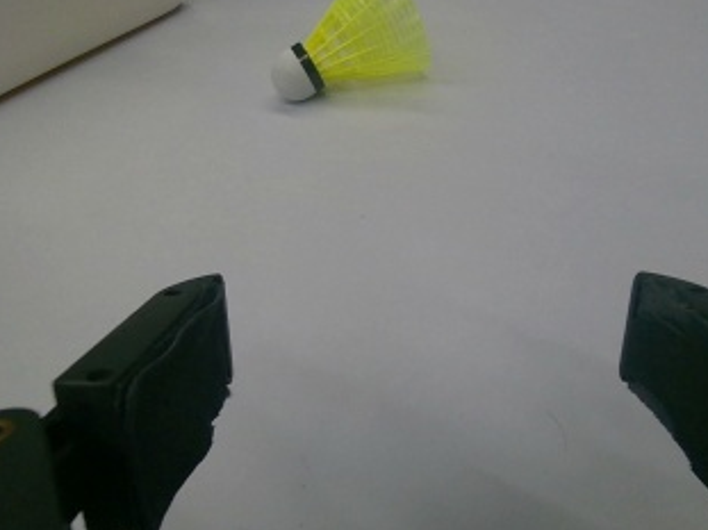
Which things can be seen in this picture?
A yellow shuttlecock, two dark gripper fingers and part of a pale object in the top left corner can be seen on or above a pale surface.

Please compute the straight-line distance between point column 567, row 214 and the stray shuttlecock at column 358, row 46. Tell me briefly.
distance from point column 567, row 214 to the stray shuttlecock at column 358, row 46 is roughly 0.143m

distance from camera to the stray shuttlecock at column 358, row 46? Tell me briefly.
From the lens, the stray shuttlecock at column 358, row 46 is about 0.258m away.

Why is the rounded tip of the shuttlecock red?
The rounded tip of the shuttlecock is white, not red.

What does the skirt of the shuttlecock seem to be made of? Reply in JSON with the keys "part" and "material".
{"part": "shuttlecock skirt", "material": "plastic"}

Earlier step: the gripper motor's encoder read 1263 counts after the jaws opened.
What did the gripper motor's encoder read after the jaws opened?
1263 counts

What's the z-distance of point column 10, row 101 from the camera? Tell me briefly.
In this image, the depth of point column 10, row 101 is roughly 0.327m.

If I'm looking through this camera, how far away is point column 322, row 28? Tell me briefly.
The camera is separated from point column 322, row 28 by 0.262m.

